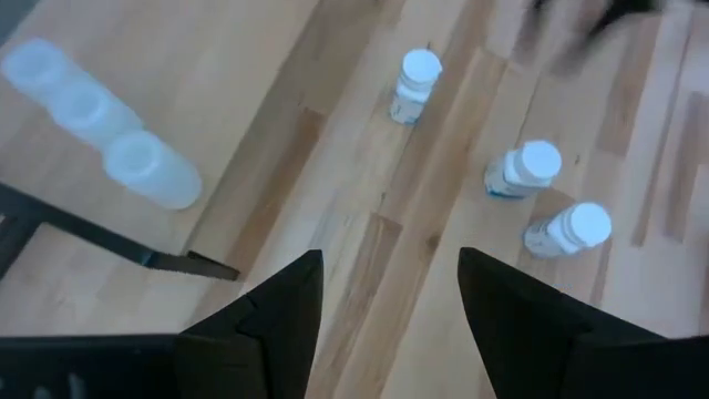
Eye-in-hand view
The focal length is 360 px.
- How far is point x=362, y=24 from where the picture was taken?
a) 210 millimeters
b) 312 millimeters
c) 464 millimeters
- c
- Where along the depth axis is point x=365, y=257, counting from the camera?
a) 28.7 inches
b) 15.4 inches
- b
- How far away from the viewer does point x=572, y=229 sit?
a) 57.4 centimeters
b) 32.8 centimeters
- b
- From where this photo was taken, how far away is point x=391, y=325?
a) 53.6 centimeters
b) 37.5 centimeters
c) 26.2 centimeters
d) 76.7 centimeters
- b
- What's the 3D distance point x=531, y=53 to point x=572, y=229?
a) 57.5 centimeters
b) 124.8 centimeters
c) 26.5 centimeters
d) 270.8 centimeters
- c
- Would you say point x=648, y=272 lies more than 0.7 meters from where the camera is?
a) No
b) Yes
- a
